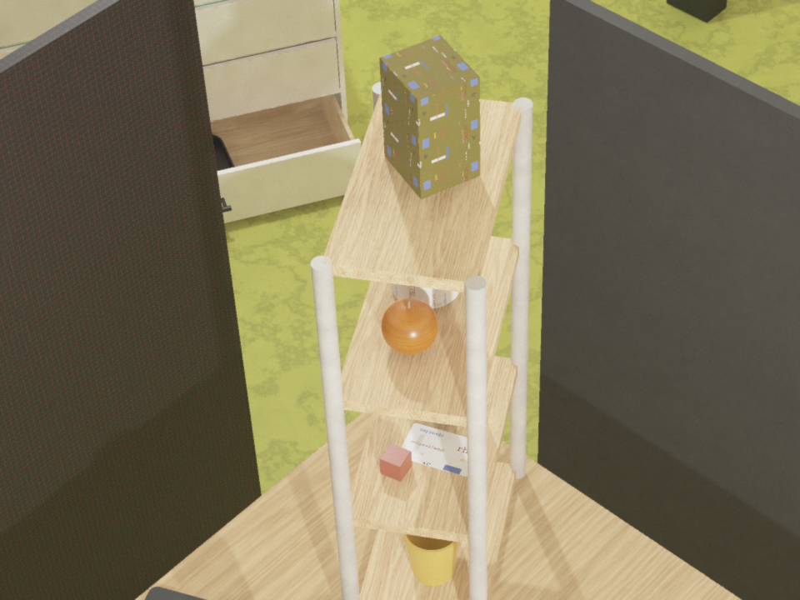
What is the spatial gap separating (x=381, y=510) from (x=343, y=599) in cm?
15.6

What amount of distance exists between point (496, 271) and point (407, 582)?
0.43m

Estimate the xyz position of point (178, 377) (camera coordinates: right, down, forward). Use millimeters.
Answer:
(-322, 112, 2785)

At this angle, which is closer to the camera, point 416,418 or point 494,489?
point 416,418

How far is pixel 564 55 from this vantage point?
2.41m

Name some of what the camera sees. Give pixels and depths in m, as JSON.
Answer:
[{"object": "block", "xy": [395, 462], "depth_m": 2.129}, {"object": "box", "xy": [431, 116], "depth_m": 1.822}]

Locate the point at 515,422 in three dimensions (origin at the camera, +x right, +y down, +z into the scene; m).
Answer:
(0.141, 0.150, 2.336)

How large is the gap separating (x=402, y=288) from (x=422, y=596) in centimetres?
43.2

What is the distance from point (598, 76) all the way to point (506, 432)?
113.4 cm

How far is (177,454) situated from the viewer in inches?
113.36

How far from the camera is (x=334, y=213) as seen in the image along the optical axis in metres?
3.81

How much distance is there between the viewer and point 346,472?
2048mm

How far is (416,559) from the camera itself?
2.24 metres

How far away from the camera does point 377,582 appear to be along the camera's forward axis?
2288mm

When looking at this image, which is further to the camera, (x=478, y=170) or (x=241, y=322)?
(x=241, y=322)

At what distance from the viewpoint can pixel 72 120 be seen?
2.35 m

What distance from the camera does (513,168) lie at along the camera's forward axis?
204.6 centimetres

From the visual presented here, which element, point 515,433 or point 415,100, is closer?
point 415,100
